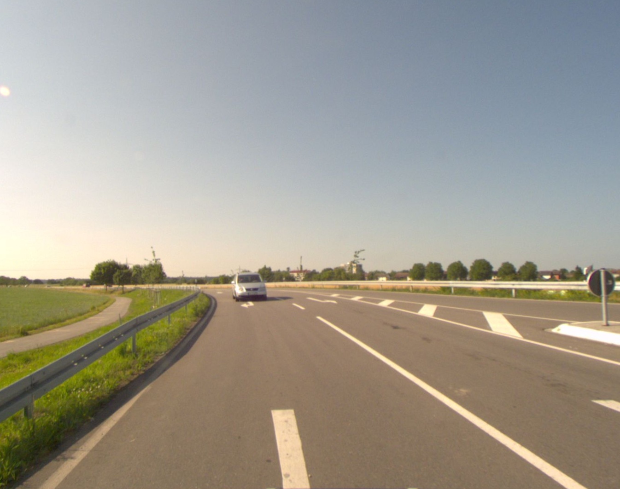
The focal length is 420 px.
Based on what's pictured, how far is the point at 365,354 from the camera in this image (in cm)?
835

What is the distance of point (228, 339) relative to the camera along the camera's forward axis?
1058 centimetres

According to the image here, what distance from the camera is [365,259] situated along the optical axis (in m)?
46.8

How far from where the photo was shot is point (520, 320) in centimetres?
1288

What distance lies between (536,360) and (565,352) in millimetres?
1159

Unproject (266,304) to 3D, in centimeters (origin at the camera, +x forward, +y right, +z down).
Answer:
(2099, -232, 306)

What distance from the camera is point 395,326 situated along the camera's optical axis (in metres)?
12.1

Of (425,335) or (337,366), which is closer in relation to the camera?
(337,366)

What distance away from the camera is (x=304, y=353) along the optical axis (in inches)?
335

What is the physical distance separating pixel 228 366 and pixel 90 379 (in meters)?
2.35

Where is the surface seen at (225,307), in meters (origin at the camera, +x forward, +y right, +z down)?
(20.32, -4.28, 3.11)

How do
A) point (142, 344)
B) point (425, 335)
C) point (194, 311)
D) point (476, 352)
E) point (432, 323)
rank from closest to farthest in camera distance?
1. point (476, 352)
2. point (142, 344)
3. point (425, 335)
4. point (432, 323)
5. point (194, 311)

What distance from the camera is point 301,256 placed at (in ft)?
199

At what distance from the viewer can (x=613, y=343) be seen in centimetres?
851

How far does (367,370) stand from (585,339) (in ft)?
16.8

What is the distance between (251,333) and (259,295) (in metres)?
11.1

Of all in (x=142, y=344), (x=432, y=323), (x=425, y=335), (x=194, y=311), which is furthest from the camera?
(x=194, y=311)

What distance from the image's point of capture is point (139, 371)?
23.2 ft

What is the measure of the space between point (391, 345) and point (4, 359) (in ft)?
42.7

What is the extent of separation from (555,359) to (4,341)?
22.2 meters

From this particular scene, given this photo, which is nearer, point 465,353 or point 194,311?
point 465,353

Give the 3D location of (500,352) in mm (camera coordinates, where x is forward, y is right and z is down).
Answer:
(8344, 3641, 2096)

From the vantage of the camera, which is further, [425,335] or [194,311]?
[194,311]
